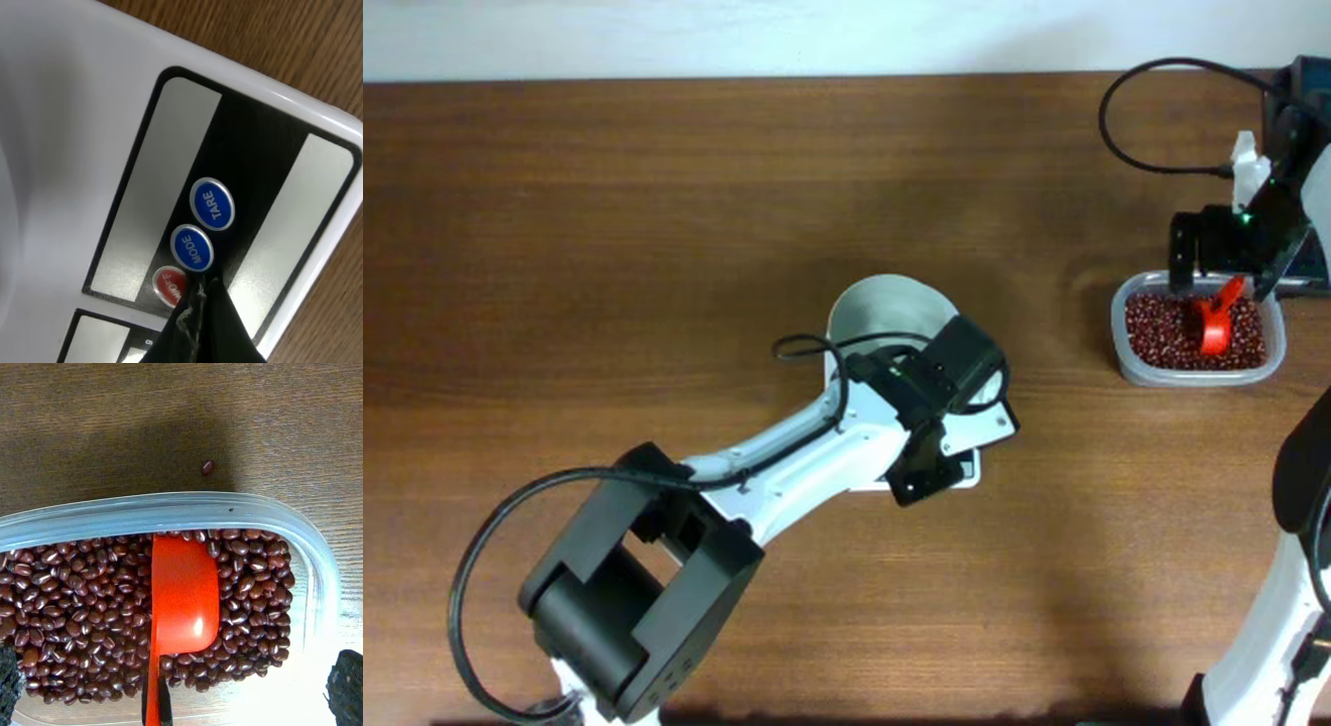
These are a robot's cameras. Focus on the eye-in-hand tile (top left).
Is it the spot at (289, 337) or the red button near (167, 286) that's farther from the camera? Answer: The spot at (289, 337).
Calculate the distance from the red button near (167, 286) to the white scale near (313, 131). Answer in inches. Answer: 2.3 inches.
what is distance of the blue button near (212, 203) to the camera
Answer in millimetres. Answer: 86 millimetres.
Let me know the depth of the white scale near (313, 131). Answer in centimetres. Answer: 7.8 centimetres.
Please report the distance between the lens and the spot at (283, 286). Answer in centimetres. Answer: 9.3 centimetres.
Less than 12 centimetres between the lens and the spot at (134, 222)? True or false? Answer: True.
